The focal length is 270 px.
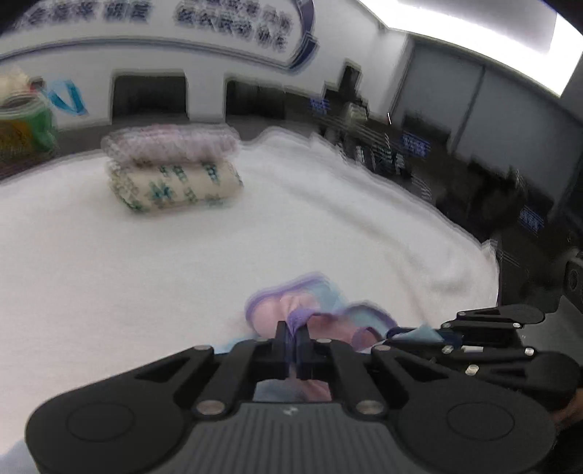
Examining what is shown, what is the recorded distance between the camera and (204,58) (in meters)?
2.024

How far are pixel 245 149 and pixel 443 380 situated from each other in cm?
66.1

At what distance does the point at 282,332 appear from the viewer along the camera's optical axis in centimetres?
12.8

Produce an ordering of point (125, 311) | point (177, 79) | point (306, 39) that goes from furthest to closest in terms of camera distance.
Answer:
point (306, 39)
point (177, 79)
point (125, 311)

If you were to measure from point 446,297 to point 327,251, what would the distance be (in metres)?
0.197

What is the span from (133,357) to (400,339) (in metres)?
0.199

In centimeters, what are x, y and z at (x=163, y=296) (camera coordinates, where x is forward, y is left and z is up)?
(22.1, 11.3, -3.0)

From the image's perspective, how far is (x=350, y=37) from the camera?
9.549ft

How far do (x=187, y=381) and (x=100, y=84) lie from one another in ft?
8.653

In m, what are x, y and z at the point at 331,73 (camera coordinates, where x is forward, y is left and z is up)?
(3.193, -0.570, 2.729)

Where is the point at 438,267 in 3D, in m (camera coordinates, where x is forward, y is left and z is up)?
(0.423, -0.252, -0.008)

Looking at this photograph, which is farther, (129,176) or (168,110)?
(168,110)

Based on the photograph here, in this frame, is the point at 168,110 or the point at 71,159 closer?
the point at 71,159

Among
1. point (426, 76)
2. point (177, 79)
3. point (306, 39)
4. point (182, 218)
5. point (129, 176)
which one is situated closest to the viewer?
point (129, 176)

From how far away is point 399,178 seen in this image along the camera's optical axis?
0.992m

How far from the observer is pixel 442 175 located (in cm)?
204.3

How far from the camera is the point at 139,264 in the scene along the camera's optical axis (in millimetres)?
240

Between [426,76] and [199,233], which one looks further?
[426,76]

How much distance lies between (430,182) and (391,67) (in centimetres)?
367.5

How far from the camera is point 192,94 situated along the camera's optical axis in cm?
221.5

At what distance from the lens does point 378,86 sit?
3.595 m

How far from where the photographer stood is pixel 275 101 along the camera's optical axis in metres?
1.685

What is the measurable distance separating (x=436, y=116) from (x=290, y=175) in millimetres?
4348
